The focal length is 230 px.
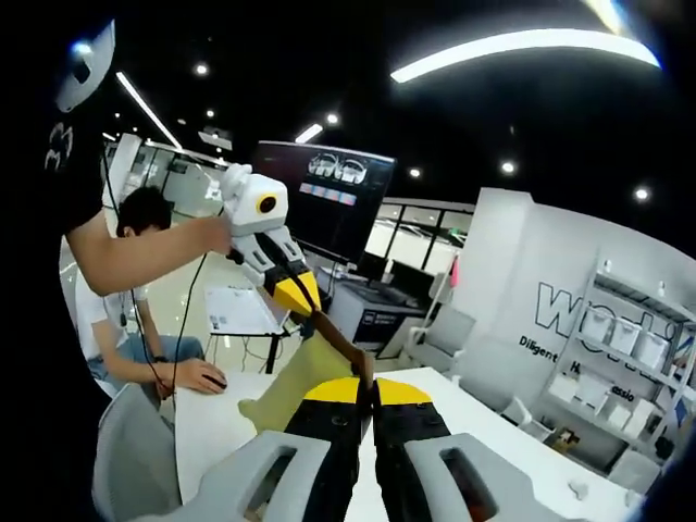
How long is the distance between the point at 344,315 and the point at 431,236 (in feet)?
7.909

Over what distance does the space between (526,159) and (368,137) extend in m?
2.360

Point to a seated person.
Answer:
(131, 315)

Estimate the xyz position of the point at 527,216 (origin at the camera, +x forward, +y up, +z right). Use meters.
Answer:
(2.165, 0.657, 1.992)

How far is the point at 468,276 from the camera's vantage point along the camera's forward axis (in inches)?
102.09

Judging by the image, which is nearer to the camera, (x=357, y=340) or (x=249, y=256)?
(x=249, y=256)

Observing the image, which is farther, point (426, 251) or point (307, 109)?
point (426, 251)

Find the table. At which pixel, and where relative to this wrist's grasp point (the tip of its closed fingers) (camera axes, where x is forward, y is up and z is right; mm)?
(206, 424), offset (229, -304, -376)

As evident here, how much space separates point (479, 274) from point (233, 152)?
607.5 cm

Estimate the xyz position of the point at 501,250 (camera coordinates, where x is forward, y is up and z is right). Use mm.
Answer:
(2311, 247, 1634)

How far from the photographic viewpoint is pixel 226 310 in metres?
0.714

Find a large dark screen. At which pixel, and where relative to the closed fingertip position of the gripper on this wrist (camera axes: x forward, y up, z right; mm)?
(325, 196), offset (568, 295, -124)

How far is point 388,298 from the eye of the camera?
272.6cm

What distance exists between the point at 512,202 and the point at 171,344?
3.315 meters

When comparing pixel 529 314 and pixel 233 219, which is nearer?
pixel 233 219

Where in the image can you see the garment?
(300, 386)

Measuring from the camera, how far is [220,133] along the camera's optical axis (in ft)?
12.294

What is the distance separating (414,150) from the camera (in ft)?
10.287

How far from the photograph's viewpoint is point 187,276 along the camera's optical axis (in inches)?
112.85

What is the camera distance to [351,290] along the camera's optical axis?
256.2cm

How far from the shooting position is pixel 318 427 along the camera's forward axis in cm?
6.3
